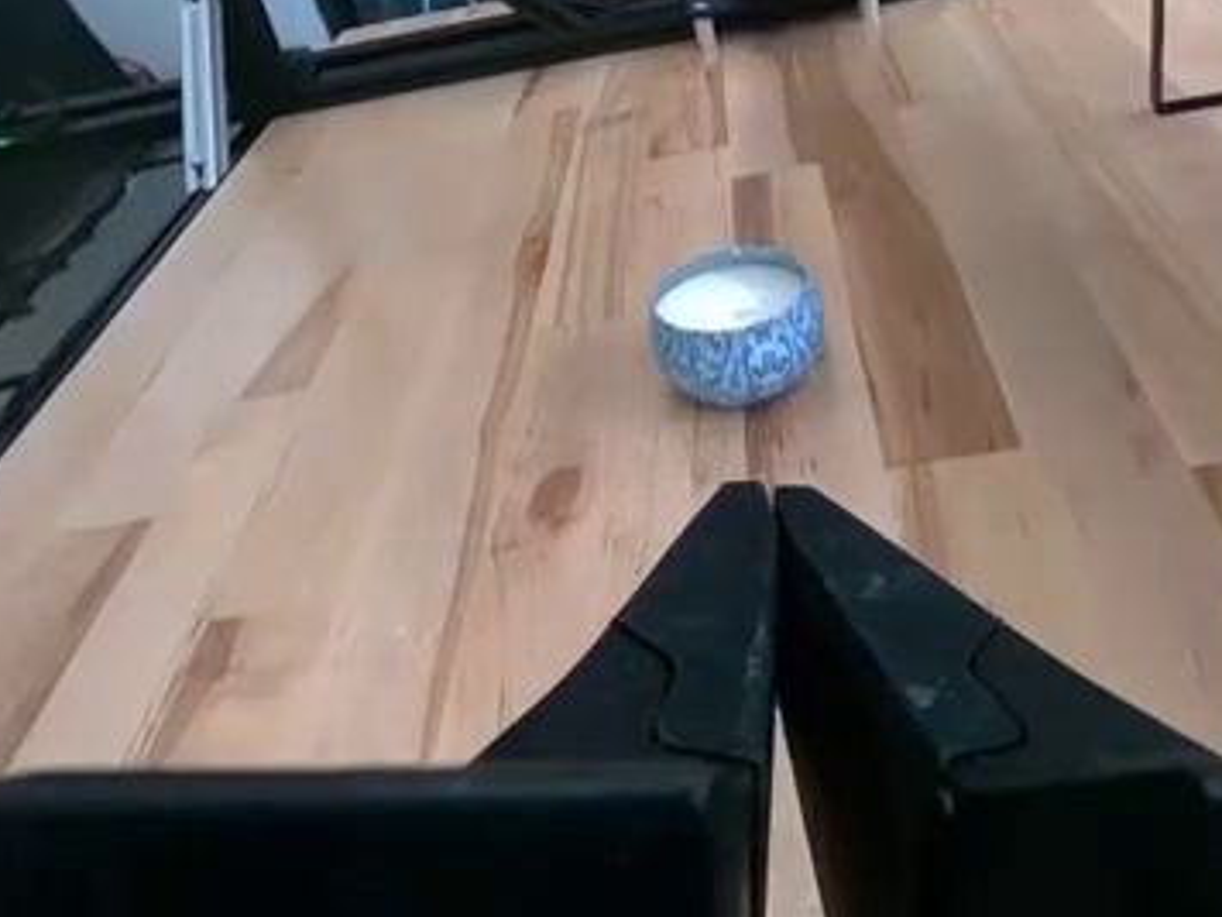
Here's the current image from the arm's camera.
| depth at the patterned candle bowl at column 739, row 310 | 15.8 in |
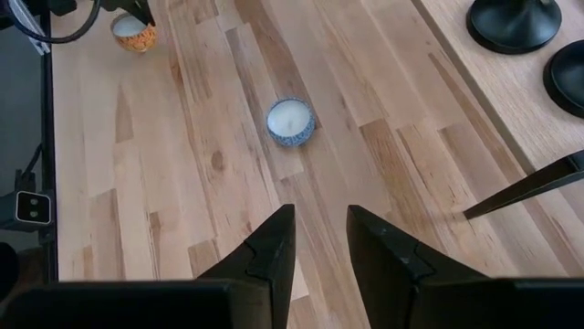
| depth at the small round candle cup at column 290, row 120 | 15.2 in |
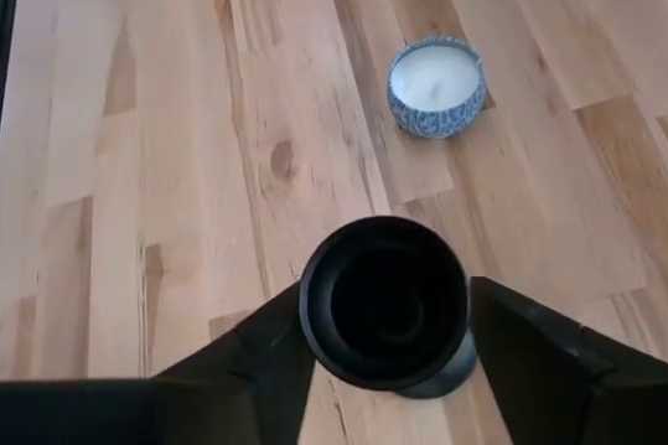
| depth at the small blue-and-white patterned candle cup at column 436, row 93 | 10.1 in |
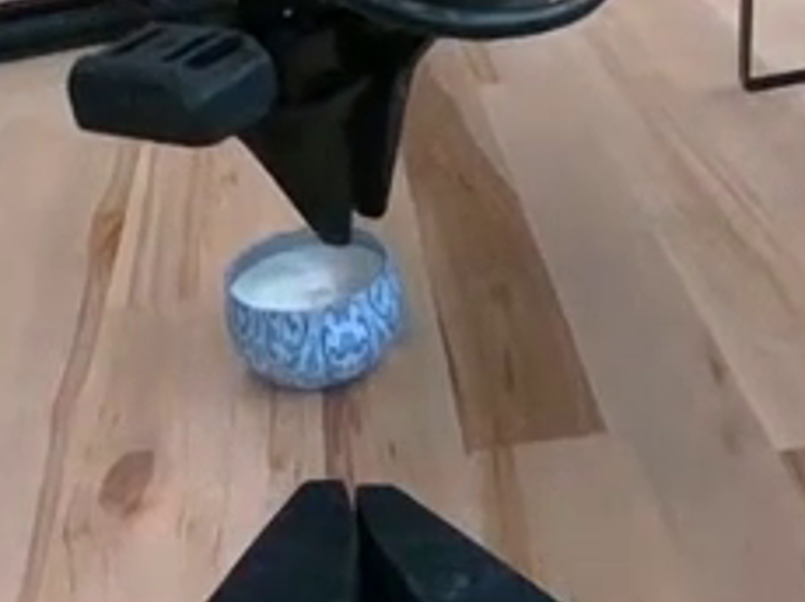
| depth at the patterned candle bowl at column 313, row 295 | 15.5 in |
